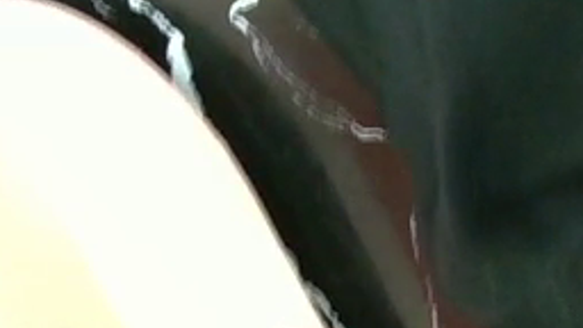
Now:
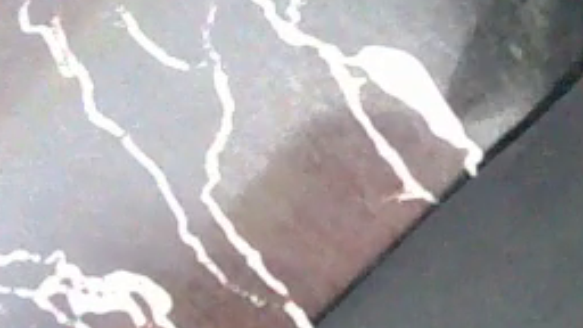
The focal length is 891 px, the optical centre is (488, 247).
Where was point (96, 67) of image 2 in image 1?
out of view
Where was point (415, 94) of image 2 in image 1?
out of view
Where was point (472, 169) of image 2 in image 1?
out of view
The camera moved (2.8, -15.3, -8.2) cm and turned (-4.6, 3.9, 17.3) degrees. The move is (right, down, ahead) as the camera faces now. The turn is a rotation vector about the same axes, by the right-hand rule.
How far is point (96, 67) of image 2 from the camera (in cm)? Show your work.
Match in image 1: out of view, so can't triangulate
Depth by eye ≈ 19.0 cm
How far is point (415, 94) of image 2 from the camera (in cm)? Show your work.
Match in image 1: out of view, so can't triangulate
Depth by eye ≈ 17.4 cm
